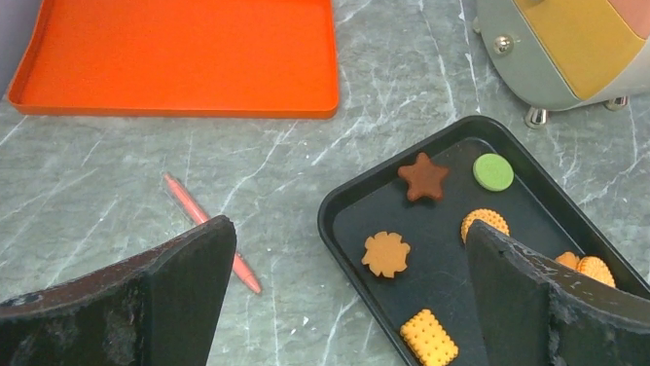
Q1. If you set the green round next to the baking tray at x=159, y=43 on a table, which would be smaller?
a. the baking tray
b. the green round
A1. b

Q2. Going by the photo, to move the orange cookie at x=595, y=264 to where the star is, would you go right or left?
a. right
b. left
A2. b

Q3. Would a person carrying the baking tray at x=159, y=43 over to the star have to move it toward the right or the left side of the photo?
a. left
b. right
A3. b

Q4. Which is it in the photo: is the green round to the left or to the right of the baking tray at x=159, y=43?
a. right
b. left
A4. a

Q5. Toward the star in the image: is the baking tray at x=159, y=43 moved up or down?
a. up
b. down
A5. b

Q6. Judging by the image, which way, down or up, should the orange cookie go to reach the star?
a. down
b. up
A6. b

Q7. Against the orange cookie, is the green round down or up in the picture?
a. up
b. down
A7. a

